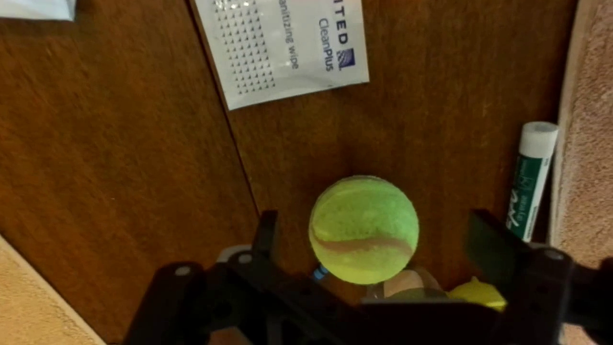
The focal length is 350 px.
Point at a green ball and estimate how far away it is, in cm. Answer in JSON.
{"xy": [364, 230], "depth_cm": 18.4}
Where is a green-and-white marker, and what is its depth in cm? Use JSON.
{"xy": [529, 182], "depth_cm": 22.2}
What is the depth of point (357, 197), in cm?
18.9
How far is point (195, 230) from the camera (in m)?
0.240
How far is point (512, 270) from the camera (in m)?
0.126
